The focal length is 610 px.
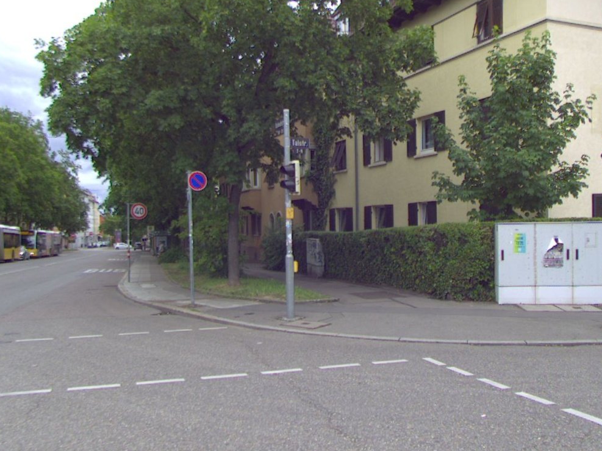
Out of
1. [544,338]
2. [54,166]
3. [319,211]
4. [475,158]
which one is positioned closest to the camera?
[544,338]

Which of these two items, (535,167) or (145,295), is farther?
(145,295)

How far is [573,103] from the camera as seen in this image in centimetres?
1352

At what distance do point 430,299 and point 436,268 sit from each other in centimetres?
94

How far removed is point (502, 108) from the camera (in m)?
13.5

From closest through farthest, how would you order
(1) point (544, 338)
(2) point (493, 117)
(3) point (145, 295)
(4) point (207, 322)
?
(1) point (544, 338)
(4) point (207, 322)
(2) point (493, 117)
(3) point (145, 295)

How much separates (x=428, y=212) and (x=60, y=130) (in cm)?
1257

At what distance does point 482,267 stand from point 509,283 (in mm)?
641

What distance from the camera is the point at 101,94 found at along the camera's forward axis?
47.3 feet

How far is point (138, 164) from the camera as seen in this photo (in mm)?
31323

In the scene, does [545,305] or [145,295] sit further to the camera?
[145,295]

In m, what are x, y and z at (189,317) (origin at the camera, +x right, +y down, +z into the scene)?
(-2.30, 1.85, 12.53)

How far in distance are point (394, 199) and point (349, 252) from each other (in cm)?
397

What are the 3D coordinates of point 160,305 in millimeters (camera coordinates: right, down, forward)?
(-3336, 1827, 14401)

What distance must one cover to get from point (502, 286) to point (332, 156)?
639 inches

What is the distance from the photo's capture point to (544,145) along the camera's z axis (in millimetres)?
13443

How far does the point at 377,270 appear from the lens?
17.8 m

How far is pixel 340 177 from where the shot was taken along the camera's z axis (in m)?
27.5

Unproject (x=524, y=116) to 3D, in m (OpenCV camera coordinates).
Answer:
(5.10, -2.40, 13.73)

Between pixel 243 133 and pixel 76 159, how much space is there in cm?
530

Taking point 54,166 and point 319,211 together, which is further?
point 54,166

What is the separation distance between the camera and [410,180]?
2216 cm

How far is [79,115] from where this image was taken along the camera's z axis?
14.6m
